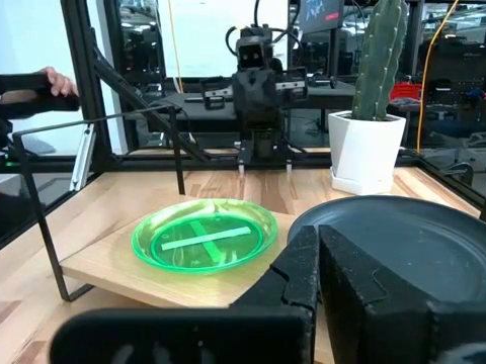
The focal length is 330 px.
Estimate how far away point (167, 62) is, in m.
3.368
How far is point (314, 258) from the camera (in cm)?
7.9
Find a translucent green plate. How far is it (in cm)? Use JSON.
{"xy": [203, 236], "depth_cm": 38.7}
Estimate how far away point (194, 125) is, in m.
1.078
